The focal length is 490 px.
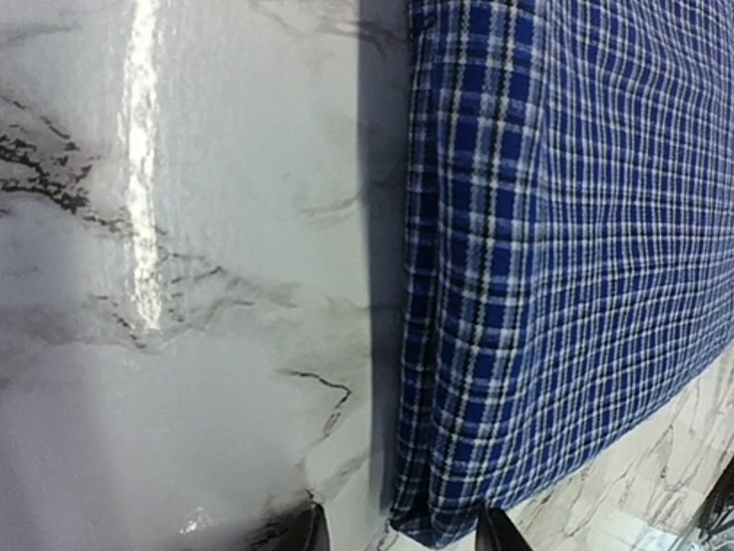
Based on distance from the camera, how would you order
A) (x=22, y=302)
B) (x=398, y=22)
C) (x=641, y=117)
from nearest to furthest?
(x=22, y=302), (x=398, y=22), (x=641, y=117)

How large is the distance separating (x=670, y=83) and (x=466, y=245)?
90 millimetres

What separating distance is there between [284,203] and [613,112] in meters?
0.080

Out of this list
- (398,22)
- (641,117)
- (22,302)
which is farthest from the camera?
(641,117)

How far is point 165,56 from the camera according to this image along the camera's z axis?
0.215 feet

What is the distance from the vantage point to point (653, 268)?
0.121 m

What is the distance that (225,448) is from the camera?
0.082 meters

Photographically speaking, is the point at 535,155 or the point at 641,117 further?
the point at 641,117

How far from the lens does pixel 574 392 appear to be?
0.106 meters

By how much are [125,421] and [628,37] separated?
135 millimetres

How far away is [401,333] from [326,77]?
5.3 cm

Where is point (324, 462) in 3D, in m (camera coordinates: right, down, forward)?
(-0.009, 0.038, 0.095)

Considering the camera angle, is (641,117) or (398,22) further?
(641,117)

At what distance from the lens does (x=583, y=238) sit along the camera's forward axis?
0.102 metres

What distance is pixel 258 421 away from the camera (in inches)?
3.36

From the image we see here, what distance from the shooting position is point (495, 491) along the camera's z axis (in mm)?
92

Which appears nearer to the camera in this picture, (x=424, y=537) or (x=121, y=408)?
(x=121, y=408)

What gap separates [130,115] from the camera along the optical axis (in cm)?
6.5

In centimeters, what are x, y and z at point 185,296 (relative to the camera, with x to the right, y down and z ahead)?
(-2.9, 0.3, 7.4)

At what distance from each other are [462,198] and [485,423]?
4.0 cm

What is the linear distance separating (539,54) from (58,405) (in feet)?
0.303

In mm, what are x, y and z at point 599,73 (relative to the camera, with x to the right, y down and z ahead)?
(53, -47, 98)

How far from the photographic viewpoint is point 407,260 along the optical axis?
0.301 feet
